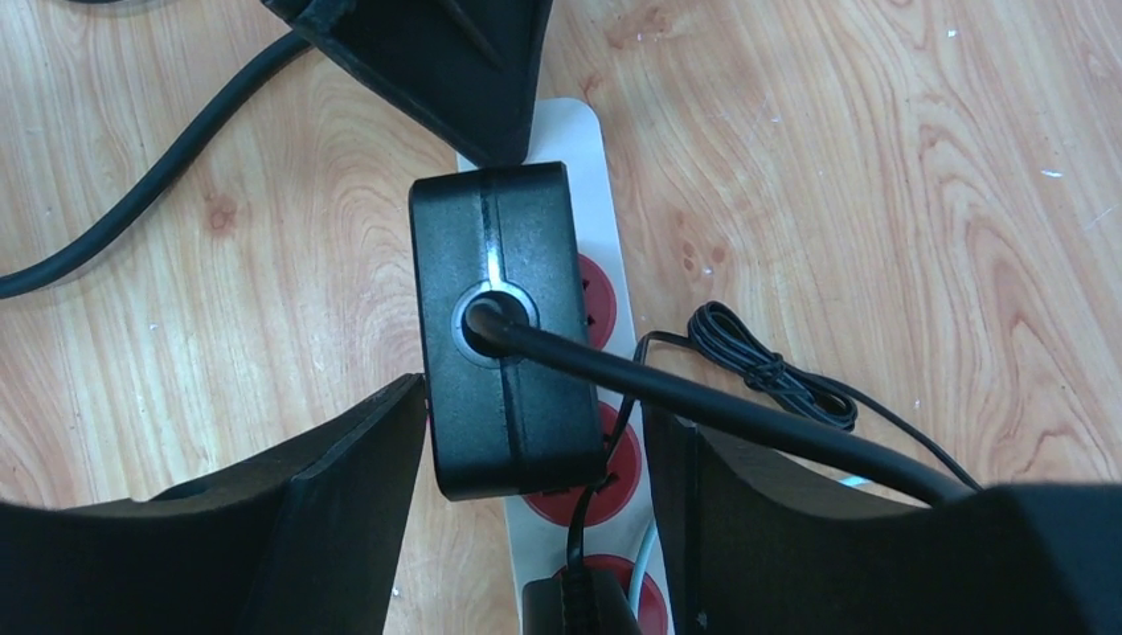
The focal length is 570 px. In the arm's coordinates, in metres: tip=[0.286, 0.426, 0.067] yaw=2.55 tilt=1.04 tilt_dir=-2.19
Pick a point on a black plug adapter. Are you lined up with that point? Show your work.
Black plug adapter: pixel (512, 410)
Where the gripper would land if lowered straight down: (533, 388)
Gap right in the picture ≈ -0.004 m
Gap up in the picture ≈ -0.006 m
Picture right, in the arm's axes = (cos(yaw), sin(yaw)) = (cos(2.55), sin(2.55)) = (-0.830, 0.558)
Picture up, in the arm's axes = (-sin(yaw), cos(yaw)) = (-0.558, -0.830)
Move = gap right × picture right + gap up × picture up = -0.004 × (-0.830, 0.558) + (-0.006) × (-0.558, -0.830) = (0.007, 0.003) m
New position = tip + move = (0.286, 0.426) + (0.007, 0.003) = (0.293, 0.429) m
Distance to move = √(0.007² + 0.003²) = 0.008 m
Lined up (within 0.02 m)? 0.008 < 0.02, so yes
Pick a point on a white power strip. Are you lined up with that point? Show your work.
White power strip: pixel (566, 139)
Where the gripper would land if lowered straight down: (533, 388)
Gap right in the picture ≈ 0.009 m
Gap up in the picture ≈ 0.077 m
Picture right, in the arm's axes = (cos(yaw), sin(yaw)) = (cos(2.55), sin(2.55)) = (-0.830, 0.558)
Picture up, in the arm's axes = (-sin(yaw), cos(yaw)) = (-0.558, -0.830)
Move = gap right × picture right + gap up × picture up = 0.009 × (-0.830, 0.558) + 0.077 × (-0.558, -0.830) = (-0.050, -0.059) m
New position = tip + move = (0.286, 0.426) + (-0.050, -0.059) = (0.236, 0.367) m
Distance to move = √((-0.050)² + (-0.059)²) = 0.077 m
Lined up (within 0.02 m)? 0.077 ≥ 0.02, so no
